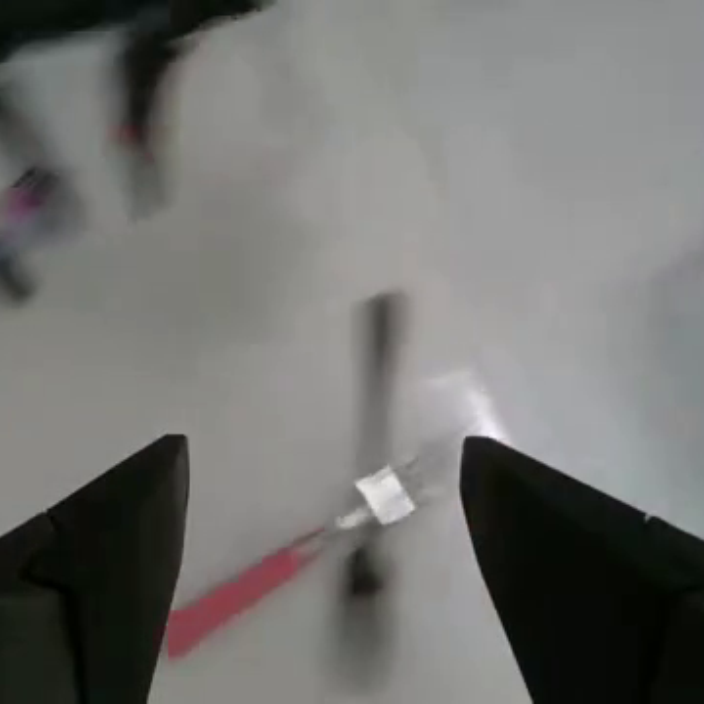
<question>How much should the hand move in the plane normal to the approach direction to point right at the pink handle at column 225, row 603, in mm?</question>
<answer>34 millimeters left and 181 millimeters down</answer>
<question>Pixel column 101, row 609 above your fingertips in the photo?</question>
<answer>no</answer>
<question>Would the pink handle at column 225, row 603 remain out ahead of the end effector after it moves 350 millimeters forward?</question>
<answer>no</answer>
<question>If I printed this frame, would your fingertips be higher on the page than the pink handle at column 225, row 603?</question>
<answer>yes</answer>
